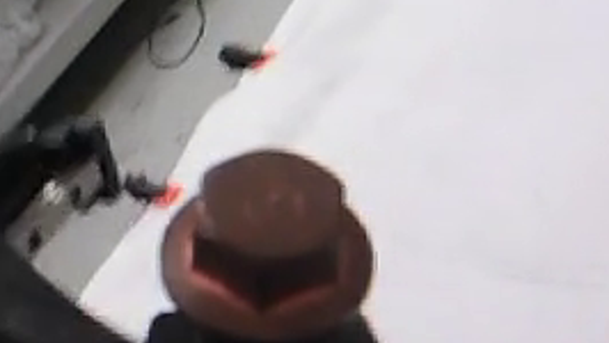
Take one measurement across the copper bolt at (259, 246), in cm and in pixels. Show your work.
Physical size ≈ 2.1 cm
Edges: (163, 246), (369, 246)
Apparent size = 369 − 163 = 206 px
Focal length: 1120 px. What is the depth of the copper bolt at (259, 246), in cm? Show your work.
Depth = focal length × physical size ÷ apparent size = 1120 × 2.1 ÷ 206 = 11.4 cm
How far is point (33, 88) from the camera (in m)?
2.57
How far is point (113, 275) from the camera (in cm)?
76.8
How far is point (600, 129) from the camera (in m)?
0.58
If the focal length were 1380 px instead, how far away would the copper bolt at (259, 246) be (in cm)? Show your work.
Depth = focal length × physical size ÷ apparent size = 1380 × 2.1 ÷ 206 = 14.1 cm
